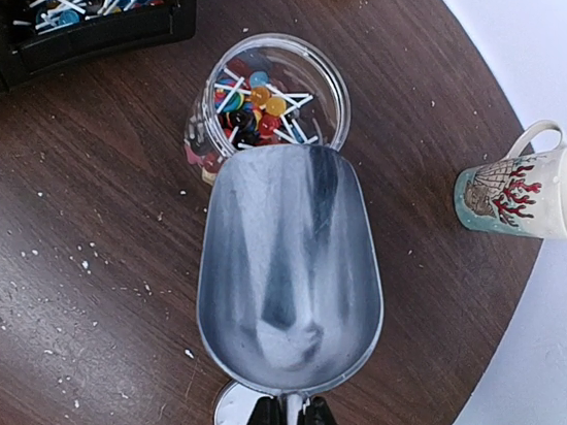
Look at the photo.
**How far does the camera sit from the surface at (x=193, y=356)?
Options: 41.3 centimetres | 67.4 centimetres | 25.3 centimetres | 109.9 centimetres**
25.3 centimetres

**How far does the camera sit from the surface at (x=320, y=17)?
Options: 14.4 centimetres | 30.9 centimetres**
30.9 centimetres

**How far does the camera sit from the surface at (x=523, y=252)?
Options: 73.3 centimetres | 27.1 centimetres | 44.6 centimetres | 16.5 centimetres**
44.6 centimetres

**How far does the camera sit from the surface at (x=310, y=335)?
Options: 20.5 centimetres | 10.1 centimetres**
10.1 centimetres

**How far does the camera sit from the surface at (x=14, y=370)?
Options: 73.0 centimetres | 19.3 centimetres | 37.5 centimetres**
19.3 centimetres

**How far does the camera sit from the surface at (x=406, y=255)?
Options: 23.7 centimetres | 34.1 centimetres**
34.1 centimetres

